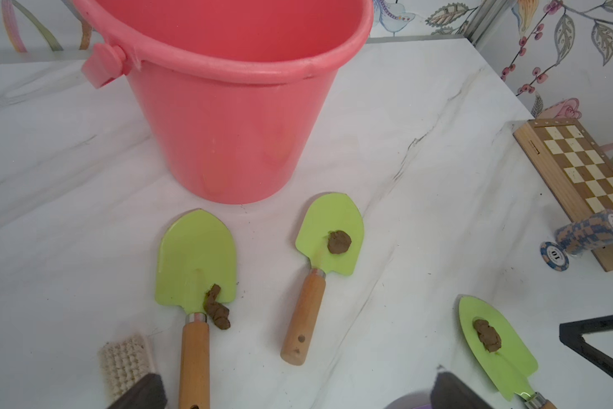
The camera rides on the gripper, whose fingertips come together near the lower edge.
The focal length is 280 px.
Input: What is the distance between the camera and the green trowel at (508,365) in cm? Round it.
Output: 30 centimeters
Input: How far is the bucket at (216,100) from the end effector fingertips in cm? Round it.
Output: 15 centimeters
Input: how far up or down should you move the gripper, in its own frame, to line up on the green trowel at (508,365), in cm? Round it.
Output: down by 16 centimeters
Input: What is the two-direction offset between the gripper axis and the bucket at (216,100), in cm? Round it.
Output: left by 5 centimeters and up by 8 centimeters
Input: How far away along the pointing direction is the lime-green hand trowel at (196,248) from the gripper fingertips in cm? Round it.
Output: 18 centimeters
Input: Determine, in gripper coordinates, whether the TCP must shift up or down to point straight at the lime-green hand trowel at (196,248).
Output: down
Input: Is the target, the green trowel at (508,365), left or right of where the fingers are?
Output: right
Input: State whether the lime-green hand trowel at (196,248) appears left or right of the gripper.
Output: left
